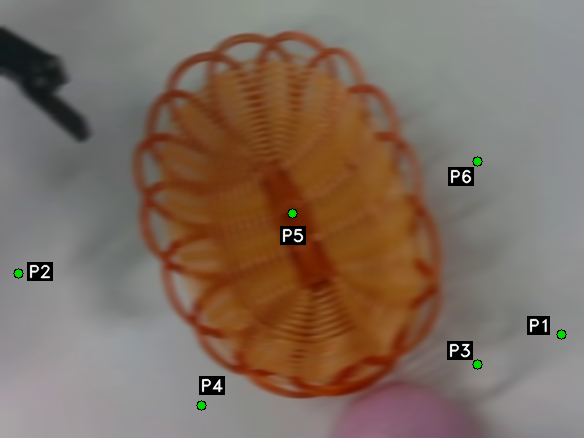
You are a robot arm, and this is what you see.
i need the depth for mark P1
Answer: Around 22.7 centimetres
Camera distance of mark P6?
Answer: Around 26.4 centimetres
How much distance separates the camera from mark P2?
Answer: Around 29.8 centimetres
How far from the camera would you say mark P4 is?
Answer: Around 24.9 centimetres
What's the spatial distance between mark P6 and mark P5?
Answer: Around 9.1 centimetres
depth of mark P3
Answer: Around 23.0 centimetres
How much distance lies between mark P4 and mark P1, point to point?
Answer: Around 15.6 centimetres
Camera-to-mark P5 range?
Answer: Around 26.0 centimetres
